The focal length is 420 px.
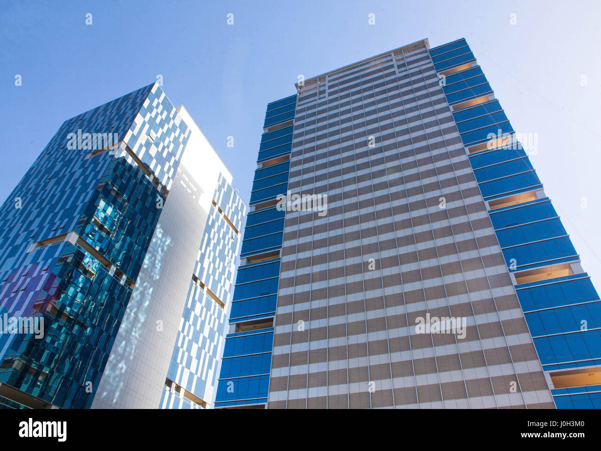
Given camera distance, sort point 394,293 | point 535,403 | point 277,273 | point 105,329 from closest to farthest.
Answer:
1. point 535,403
2. point 394,293
3. point 277,273
4. point 105,329

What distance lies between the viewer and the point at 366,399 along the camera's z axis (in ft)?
144

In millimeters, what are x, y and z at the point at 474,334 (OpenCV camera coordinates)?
(18645, 11603, 44319)

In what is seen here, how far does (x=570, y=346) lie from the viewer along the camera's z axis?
134 feet

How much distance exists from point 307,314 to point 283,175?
29.8 m

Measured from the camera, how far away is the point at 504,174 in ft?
192

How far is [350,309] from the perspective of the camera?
51.7 m

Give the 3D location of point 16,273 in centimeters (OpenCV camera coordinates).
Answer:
(-4703, 799, 6890)

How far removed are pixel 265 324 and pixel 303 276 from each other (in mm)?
8502

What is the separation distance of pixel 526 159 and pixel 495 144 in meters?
5.33

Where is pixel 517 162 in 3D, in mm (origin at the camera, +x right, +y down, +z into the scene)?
(31323, -9161, 59871)

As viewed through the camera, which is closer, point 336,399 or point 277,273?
point 336,399

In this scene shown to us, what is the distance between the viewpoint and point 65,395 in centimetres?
6092

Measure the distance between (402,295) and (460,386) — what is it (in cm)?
1233

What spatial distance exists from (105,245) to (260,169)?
31416 millimetres

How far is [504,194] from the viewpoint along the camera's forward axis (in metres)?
56.3

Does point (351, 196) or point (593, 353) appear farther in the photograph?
point (351, 196)

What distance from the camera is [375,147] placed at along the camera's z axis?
70.8 m

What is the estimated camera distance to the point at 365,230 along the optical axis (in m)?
59.3

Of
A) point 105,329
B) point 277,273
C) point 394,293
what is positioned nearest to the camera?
point 394,293

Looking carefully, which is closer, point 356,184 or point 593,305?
point 593,305

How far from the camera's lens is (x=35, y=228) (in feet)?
252

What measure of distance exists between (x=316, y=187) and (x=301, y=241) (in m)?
11.2
